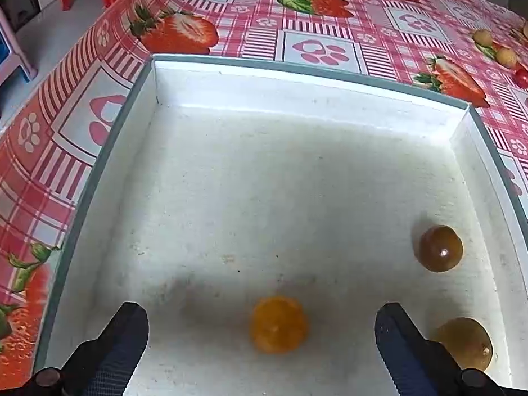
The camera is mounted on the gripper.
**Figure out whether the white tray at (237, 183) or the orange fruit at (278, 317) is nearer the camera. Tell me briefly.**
It looks like the orange fruit is nearer.

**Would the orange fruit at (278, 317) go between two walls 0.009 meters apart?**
Nope.

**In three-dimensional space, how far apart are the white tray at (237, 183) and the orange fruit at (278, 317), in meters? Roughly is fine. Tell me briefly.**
Just about 0.08 meters.

